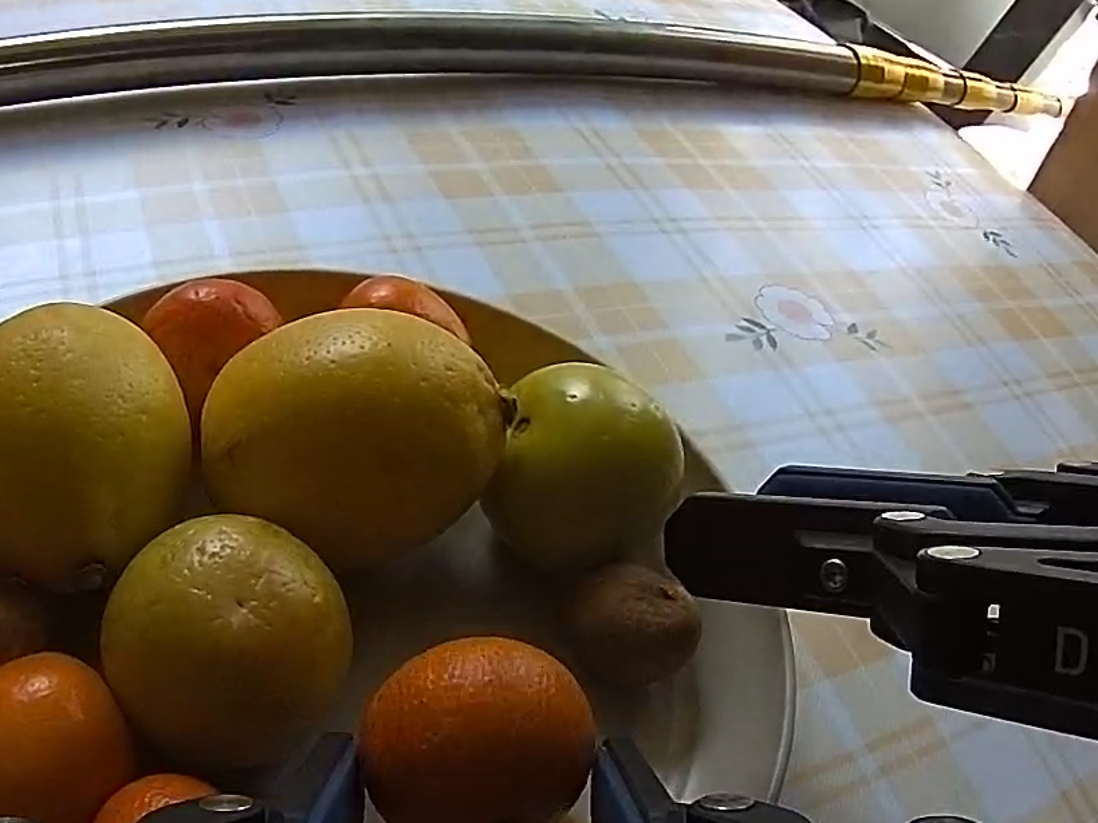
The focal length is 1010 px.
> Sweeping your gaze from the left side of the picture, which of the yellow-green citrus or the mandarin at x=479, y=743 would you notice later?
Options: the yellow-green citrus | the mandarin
the mandarin
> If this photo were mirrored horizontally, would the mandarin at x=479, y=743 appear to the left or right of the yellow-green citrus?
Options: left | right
left
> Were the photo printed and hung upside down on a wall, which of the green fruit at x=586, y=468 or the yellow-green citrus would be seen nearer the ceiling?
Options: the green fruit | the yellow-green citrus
the yellow-green citrus
